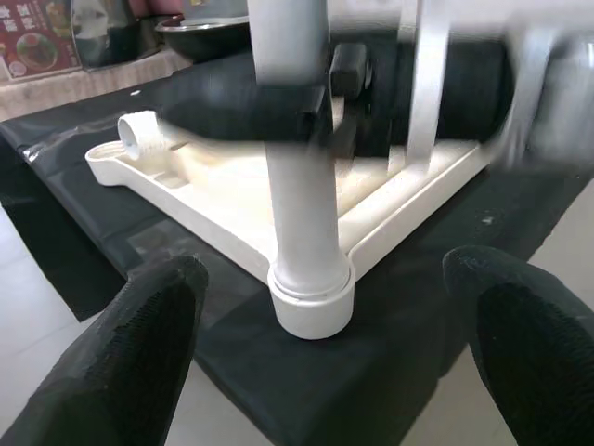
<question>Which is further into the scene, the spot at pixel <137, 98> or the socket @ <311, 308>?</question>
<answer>the spot at pixel <137, 98></answer>
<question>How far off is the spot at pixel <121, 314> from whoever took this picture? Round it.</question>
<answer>7 centimeters</answer>
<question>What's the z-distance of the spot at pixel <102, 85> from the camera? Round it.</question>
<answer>85 centimeters</answer>
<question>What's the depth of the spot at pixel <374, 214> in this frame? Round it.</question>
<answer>29 centimeters</answer>
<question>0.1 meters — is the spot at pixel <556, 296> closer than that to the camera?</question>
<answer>yep</answer>
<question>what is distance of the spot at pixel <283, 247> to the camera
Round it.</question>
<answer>22 centimeters</answer>
